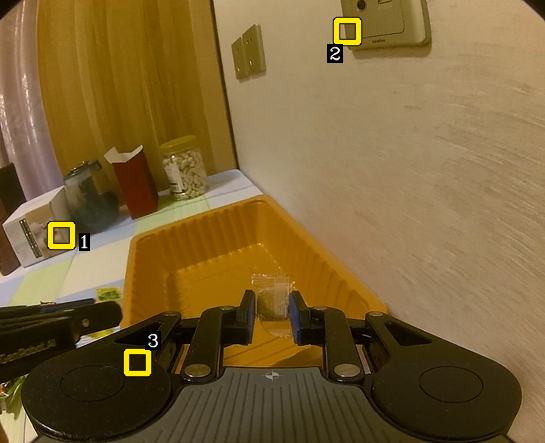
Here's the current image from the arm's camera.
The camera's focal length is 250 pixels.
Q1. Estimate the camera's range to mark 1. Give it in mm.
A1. 453 millimeters

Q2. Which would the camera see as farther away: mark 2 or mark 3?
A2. Mark 2

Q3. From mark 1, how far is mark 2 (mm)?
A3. 651 millimeters

